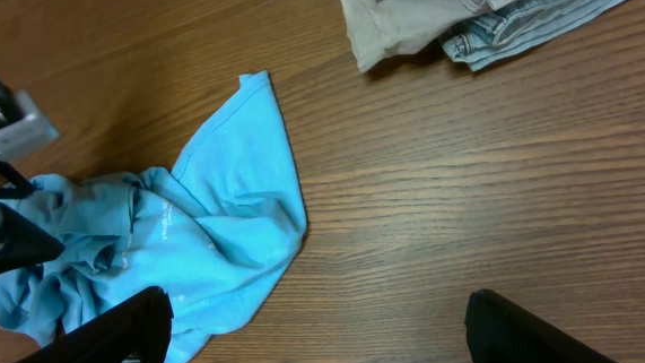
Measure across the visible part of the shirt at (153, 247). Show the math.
Real span ≈ 21.2 cm
Edge pixels: (117, 173), (201, 347)
Apparent span = √((201 − 117)² + (347 − 173)²) = 193 px
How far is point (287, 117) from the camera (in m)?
0.372
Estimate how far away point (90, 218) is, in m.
0.376
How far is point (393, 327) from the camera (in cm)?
30.8
